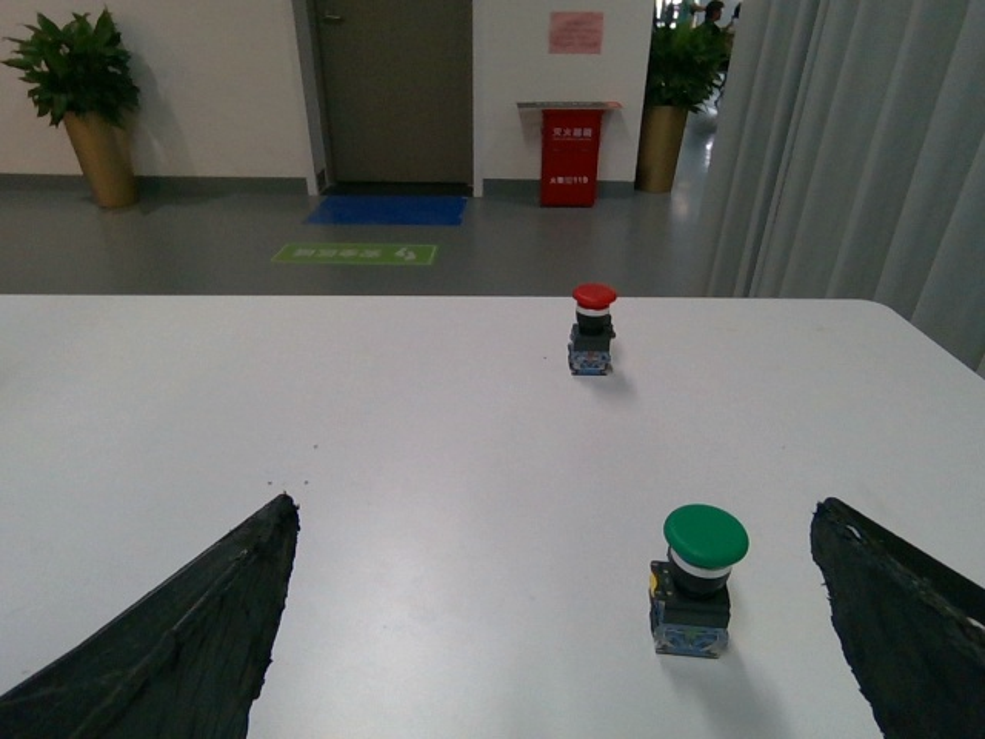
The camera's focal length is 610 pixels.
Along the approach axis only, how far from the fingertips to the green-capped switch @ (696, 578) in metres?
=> 0.103
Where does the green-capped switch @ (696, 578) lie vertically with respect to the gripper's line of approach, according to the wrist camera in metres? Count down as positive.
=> 0.130
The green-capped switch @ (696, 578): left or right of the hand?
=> right
